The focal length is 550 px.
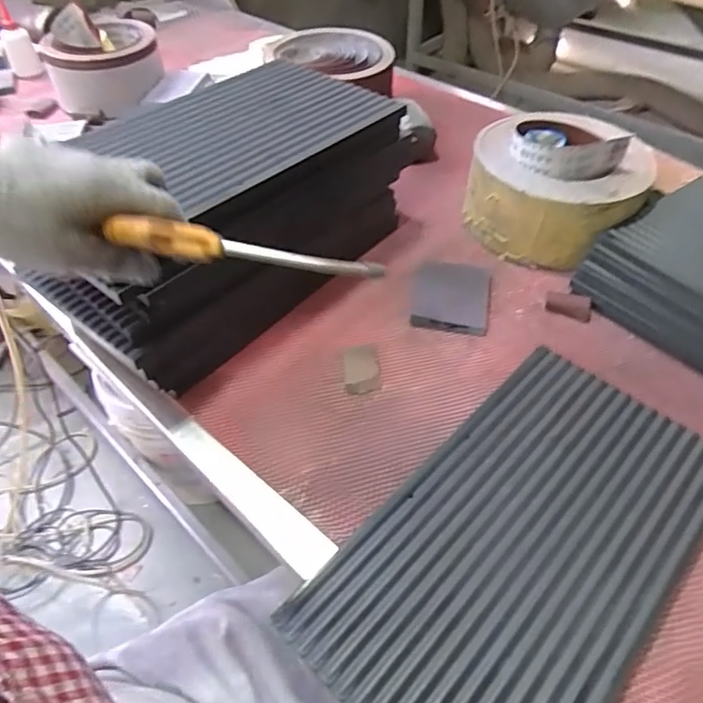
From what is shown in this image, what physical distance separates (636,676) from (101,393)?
3.291 ft

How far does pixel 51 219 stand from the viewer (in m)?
0.308

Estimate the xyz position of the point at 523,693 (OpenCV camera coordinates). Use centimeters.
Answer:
(13.5, 26.7, 43.1)

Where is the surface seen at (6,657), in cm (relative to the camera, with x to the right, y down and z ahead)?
(-15.6, 13.8, 24.9)

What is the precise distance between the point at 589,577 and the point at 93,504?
4.100 feet

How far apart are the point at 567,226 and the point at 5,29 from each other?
121.0 centimetres

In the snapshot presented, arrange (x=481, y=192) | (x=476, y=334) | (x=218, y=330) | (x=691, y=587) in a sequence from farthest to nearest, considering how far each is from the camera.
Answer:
(x=481, y=192) > (x=476, y=334) > (x=218, y=330) > (x=691, y=587)

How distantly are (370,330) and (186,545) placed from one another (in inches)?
35.40

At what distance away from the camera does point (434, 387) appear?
65.7 cm

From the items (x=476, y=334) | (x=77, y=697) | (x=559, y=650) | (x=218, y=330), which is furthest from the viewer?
(x=476, y=334)

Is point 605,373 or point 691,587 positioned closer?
point 691,587

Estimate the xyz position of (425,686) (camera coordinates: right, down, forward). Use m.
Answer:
(0.058, 0.265, 0.436)

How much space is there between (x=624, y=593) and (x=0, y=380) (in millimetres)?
1719

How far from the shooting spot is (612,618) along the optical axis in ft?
1.539

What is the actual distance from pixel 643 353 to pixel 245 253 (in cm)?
57.0

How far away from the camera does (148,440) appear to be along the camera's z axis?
1.144m

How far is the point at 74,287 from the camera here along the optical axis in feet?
1.994

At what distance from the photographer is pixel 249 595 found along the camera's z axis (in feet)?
1.910

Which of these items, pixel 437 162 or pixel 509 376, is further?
pixel 437 162

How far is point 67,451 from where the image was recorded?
4.822 feet

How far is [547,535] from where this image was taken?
51.9cm

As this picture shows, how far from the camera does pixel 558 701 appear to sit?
42.8 centimetres

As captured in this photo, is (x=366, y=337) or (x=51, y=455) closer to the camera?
(x=366, y=337)
